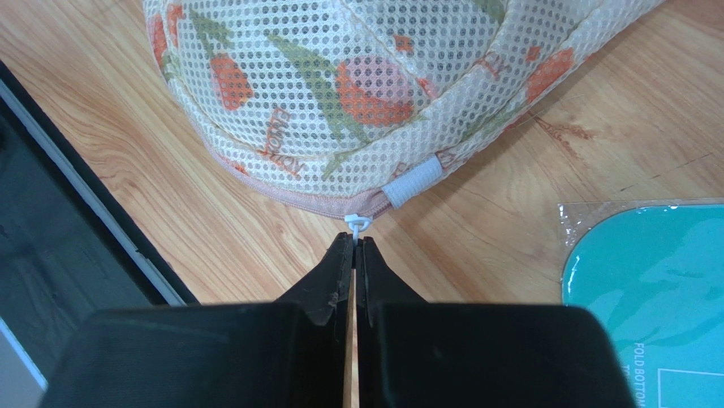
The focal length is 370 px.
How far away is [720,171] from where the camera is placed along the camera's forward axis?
0.137m

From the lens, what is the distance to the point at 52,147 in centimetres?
25.4

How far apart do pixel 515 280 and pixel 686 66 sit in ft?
0.344

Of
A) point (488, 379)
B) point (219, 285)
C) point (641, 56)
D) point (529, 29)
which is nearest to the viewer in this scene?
point (488, 379)

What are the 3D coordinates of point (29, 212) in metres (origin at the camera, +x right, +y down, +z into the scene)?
(-0.236, 0.007, 0.259)

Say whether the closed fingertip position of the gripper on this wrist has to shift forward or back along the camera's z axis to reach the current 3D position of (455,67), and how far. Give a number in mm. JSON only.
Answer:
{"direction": "back", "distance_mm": 31}

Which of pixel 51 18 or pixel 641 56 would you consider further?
pixel 51 18

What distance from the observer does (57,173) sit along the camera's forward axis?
25.3 centimetres

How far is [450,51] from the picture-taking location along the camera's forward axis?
117mm

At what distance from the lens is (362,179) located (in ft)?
0.435

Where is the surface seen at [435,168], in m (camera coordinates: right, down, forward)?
(0.028, -0.012, 0.132)

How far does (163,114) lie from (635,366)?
0.270 meters

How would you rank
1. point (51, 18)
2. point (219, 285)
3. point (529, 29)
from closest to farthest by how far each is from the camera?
point (529, 29) → point (219, 285) → point (51, 18)

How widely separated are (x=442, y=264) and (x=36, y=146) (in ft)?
0.951

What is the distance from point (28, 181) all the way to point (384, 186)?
0.899 feet

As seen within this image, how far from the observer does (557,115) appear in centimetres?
15.2

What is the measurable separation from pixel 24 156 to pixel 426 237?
0.287 m

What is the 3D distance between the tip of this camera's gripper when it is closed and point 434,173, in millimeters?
43

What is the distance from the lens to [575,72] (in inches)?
5.85

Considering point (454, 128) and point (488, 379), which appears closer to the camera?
point (488, 379)

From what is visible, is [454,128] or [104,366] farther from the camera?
[454,128]

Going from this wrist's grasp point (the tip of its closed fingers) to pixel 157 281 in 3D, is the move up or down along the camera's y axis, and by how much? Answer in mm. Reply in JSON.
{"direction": "down", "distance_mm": 33}

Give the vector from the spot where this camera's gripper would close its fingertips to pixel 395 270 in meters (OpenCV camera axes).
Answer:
(0.020, 0.016, 0.031)

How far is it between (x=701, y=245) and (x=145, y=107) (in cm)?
28.5

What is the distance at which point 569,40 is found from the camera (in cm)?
12.6

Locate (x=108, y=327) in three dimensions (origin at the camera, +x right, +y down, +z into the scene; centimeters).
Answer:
(-2.3, 1.2, 3.4)

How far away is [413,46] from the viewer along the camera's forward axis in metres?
0.115
